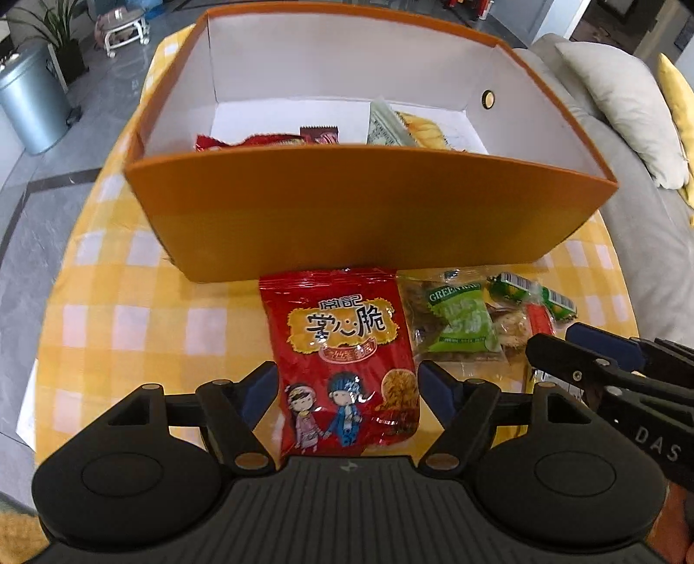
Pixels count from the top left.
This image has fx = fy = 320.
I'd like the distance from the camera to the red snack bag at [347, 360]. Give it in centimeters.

About 17.9 cm

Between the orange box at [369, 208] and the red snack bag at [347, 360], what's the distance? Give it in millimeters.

About 83 mm

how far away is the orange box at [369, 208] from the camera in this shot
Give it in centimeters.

About 16.1 cm

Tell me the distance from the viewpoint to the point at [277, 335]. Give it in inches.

About 7.3 in

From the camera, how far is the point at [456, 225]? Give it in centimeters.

About 18.6 cm

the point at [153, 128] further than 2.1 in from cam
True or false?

True

